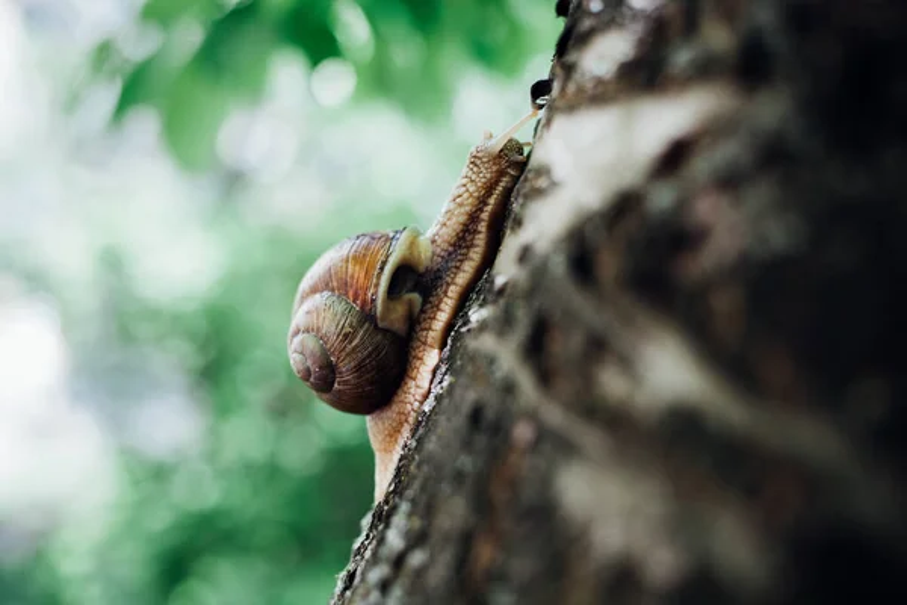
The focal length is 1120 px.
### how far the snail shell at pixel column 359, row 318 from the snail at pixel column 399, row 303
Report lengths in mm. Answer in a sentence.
As the crow flies, the snail shell at pixel column 359, row 318 to the snail at pixel column 399, row 303 is 9 mm.

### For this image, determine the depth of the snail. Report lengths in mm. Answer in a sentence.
The camera is separated from the snail by 224 mm.

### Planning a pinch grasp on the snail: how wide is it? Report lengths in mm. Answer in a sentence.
For the snail, the width is 29 mm.

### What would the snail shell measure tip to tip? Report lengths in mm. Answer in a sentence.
Measured along its longest side, the snail shell is about 36 mm.

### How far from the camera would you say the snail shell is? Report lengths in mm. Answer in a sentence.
The camera is separated from the snail shell by 225 mm.

